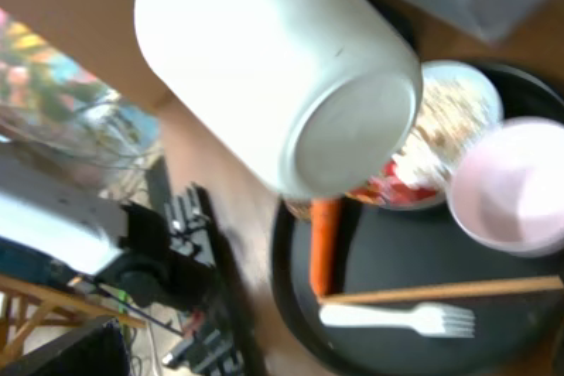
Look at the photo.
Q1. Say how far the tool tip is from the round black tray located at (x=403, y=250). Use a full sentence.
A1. Measured from the fingertips, the round black tray located at (x=403, y=250) is 38.0 centimetres away.

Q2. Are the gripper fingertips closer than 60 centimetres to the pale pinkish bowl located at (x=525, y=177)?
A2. yes

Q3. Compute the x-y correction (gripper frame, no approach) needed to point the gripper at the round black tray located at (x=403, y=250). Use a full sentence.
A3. In the gripper's frame, pointing the fingers straight at the round black tray located at (x=403, y=250) calls for a shift of 6.1 centimetres right and 19.4 centimetres down.

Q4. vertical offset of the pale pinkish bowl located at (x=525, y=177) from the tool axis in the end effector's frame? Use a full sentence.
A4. The up/down offset of the pale pinkish bowl located at (x=525, y=177) from the tool axis, in the gripper's own frame, is 11.0 centimetres down.

